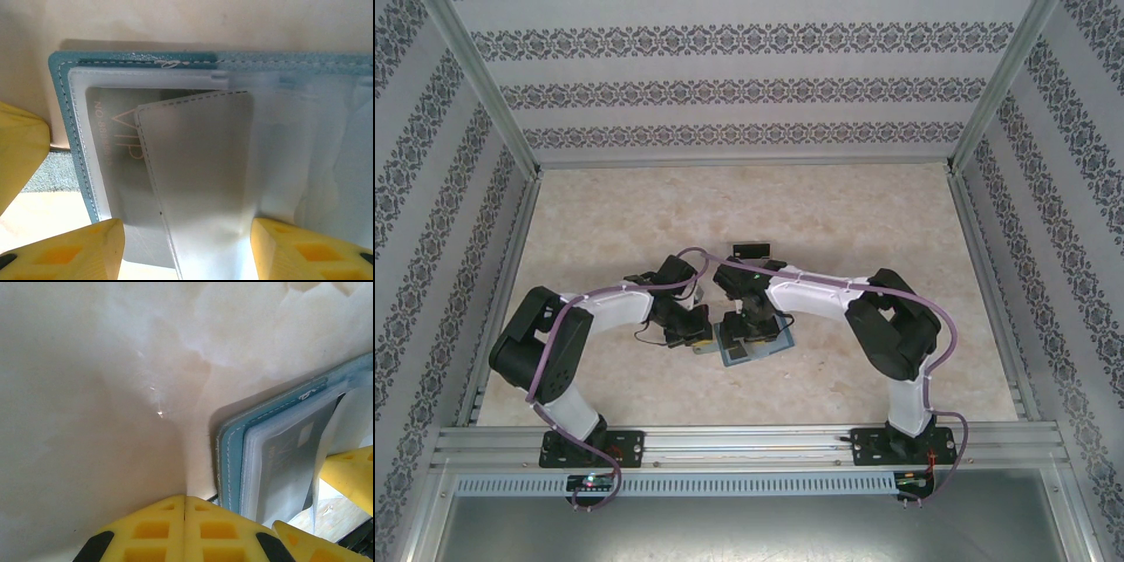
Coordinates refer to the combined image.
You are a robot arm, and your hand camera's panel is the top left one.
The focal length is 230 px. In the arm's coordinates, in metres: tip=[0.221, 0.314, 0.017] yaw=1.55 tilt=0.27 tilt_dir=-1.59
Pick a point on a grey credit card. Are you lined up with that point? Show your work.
Grey credit card: at (114, 175)
Spot straight below the gripper: (190, 223)
Gap right in the picture ≈ -0.032 m
Gap up in the picture ≈ 0.017 m
Picture right, in the arm's axes = (cos(yaw), sin(yaw)) = (cos(1.55), sin(1.55)) = (0.021, 1.000)
Picture up, in the arm's axes = (-sin(yaw), cos(yaw)) = (-1.000, 0.021)
Move = gap right · picture right + gap up · picture up = -0.032 · (0.021, 1.000) + 0.017 · (-1.000, 0.021) = (-0.018, -0.032) m
Goal = tip + move = (0.221, 0.314) + (-0.018, -0.032) = (0.203, 0.282) m
Distance to move = √((-0.018)² + (-0.032)²) = 0.037 m
Lined up (within 0.02 m)? 0.037 ≥ 0.02, so no
